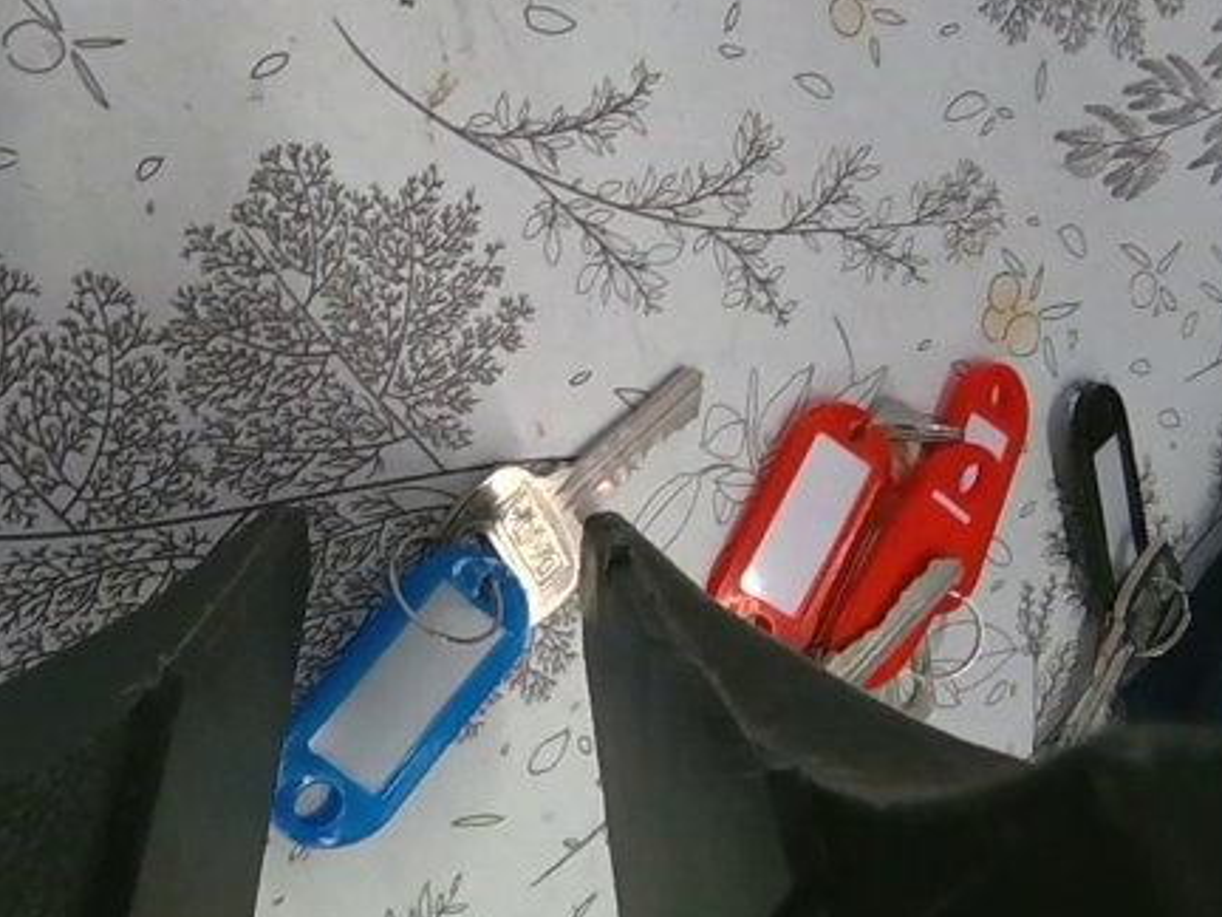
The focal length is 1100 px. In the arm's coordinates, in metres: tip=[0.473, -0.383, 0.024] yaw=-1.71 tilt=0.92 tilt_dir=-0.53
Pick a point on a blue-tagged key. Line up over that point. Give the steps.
Blue-tagged key: at (414, 675)
Spot straight below the gripper: (397, 525)
Error right in the picture ≈ 0.002 m
Error up in the picture ≈ -0.022 m
Picture right, in the arm's axes = (cos(yaw), sin(yaw)) = (cos(-1.71), sin(-1.71)) = (-0.139, -0.990)
Picture up, in the arm's axes = (-sin(yaw), cos(yaw)) = (0.990, -0.139)
Move = error right * picture right + error up * picture up = 0.002 * (-0.139, -0.990) + (-0.022) * (0.990, -0.139) = (-0.022, 0.001) m
Target = tip + move = (0.473, -0.383) + (-0.022, 0.001) = (0.451, -0.382) m
Distance to move = sqrt((-0.022)^2 + 0.001^2) = 0.022 m
Already lined up (within 0.02 m)? 0.022 >= 0.02, so no
